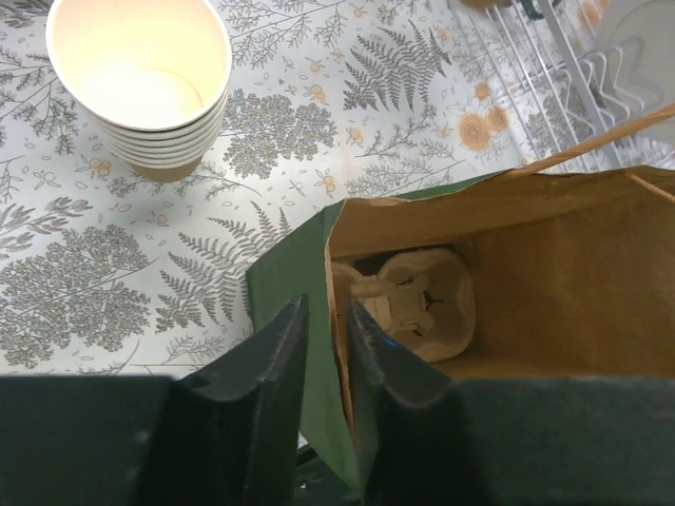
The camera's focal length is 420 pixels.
(1) Please say if the pulp carrier located at 417,300 is on the left or right of the tool. Tell me briefly.
Solution: To reach the pulp carrier located at 417,300, the hand has to go right.
(2) How far ahead of the fingertips is the pulp carrier located at 417,300, measured along the gripper's pointing direction (inches)? Tell me briefly.
Solution: The approach-axis offset between the TCP and the pulp carrier located at 417,300 is 5.6 inches.
